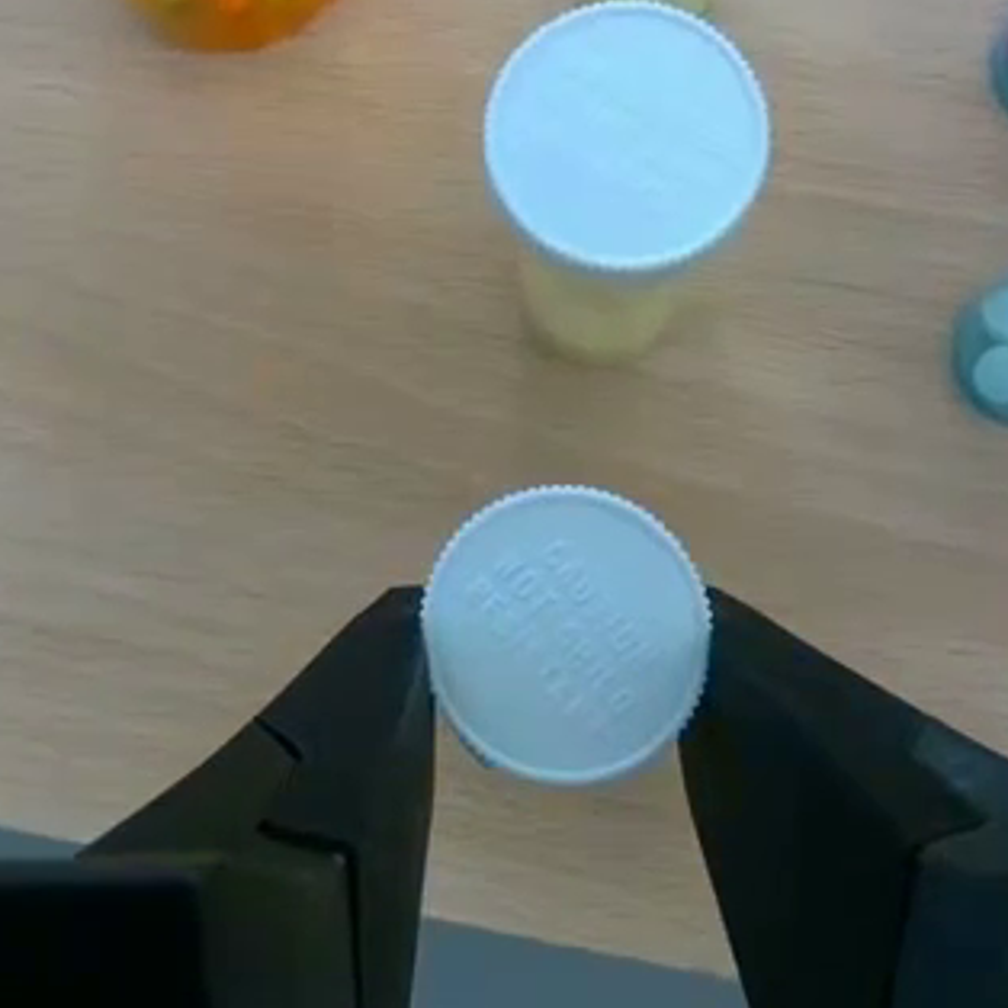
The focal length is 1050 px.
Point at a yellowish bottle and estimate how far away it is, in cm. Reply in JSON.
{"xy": [627, 168], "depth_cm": 9.7}
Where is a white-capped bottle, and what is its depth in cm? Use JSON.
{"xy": [563, 630], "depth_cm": 9.4}
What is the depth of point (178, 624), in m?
0.16
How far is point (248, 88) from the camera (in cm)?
16.8
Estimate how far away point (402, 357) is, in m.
0.16
